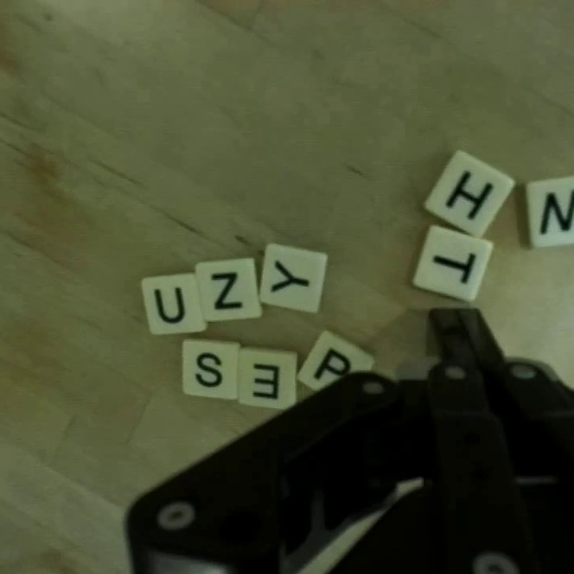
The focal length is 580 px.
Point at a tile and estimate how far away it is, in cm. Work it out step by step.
Position in the image: (470, 192)
Edges: (452, 224), (487, 164)
Apparent size = √((487 - 452)² + (224 - 164)²) = 69 px
True size ≈ 1.9 cm
Depth = focal length · true size / apparent size = 580 · 1.9 / 69 = 16.0 cm
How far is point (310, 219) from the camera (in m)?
0.177
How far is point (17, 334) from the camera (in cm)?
20.1
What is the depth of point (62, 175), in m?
0.186
